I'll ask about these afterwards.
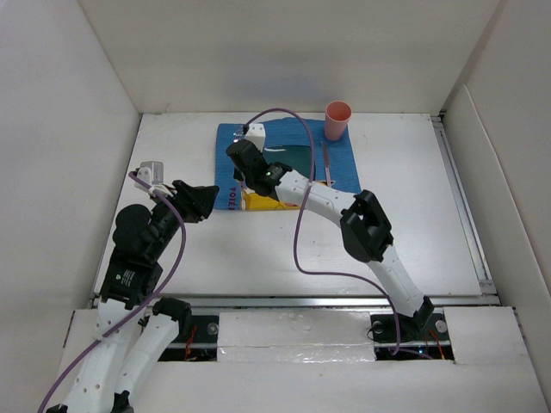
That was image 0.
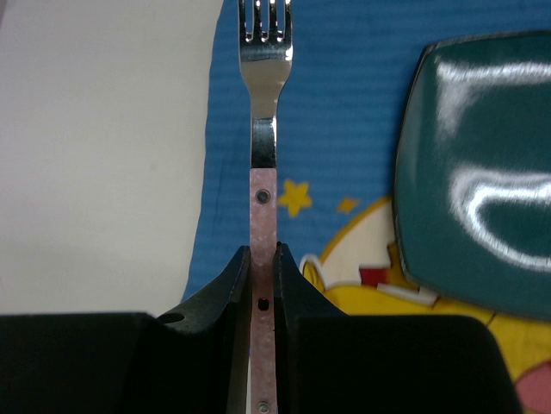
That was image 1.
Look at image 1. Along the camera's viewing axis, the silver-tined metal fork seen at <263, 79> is 14 centimetres out.
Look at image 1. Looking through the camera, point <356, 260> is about 25 centimetres away.
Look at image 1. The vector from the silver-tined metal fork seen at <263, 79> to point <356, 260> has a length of 15 centimetres.
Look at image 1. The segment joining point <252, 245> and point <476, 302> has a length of 16 centimetres.
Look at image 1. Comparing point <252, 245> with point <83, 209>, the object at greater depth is point <83, 209>.
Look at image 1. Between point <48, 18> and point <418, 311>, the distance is 47 centimetres.
